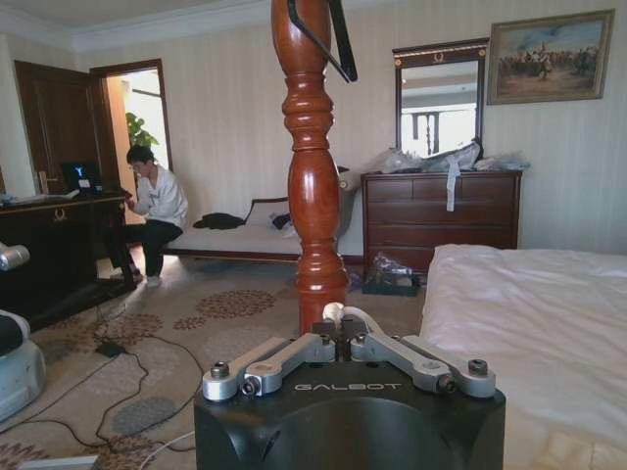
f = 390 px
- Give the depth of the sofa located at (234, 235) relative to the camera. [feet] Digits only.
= 11.3
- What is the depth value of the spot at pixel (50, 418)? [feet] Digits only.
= 5.2
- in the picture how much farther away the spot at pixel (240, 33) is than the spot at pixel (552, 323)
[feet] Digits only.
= 9.0
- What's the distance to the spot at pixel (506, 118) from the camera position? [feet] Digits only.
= 10.3
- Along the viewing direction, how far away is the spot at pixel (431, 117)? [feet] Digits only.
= 10.7
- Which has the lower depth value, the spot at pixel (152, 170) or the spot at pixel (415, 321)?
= spot at pixel (415, 321)
